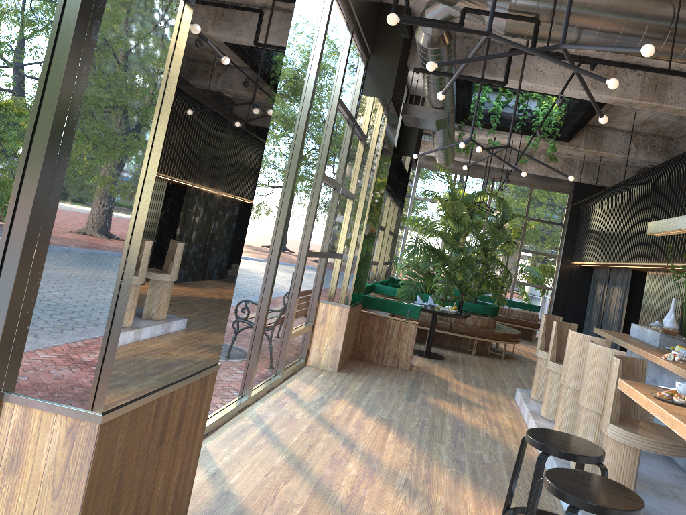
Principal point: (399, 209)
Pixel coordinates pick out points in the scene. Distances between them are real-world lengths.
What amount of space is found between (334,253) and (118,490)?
482cm

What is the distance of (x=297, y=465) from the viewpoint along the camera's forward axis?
3950mm

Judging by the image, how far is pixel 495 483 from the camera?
14.2 ft

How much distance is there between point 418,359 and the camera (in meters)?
8.78

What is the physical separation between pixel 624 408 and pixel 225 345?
2.84 metres

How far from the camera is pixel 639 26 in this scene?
4.81 metres

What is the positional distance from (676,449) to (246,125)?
3084 mm

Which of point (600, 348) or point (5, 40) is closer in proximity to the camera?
point (5, 40)

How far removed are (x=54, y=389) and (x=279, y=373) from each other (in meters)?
4.00

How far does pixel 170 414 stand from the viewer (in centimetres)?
260

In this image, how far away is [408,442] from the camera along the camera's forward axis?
192 inches

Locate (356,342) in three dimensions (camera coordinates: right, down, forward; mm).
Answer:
(-570, 1764, 7927)

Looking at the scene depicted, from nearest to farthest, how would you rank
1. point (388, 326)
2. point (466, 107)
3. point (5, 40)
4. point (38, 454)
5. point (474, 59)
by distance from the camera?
point (5, 40) < point (38, 454) < point (474, 59) < point (388, 326) < point (466, 107)

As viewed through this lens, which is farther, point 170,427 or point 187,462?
point 187,462

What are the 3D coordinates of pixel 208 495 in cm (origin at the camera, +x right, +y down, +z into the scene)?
(-106, 158, 329)

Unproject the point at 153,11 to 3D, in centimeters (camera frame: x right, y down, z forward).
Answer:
(-90, -72, 216)

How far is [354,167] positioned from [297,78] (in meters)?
2.34

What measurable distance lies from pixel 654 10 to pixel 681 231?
268cm

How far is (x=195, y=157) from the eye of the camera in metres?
2.38

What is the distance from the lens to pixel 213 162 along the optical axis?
255 cm

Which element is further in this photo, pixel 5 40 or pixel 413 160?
pixel 413 160

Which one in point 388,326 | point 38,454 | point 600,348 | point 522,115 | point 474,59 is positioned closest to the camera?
point 38,454

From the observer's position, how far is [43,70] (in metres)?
2.08
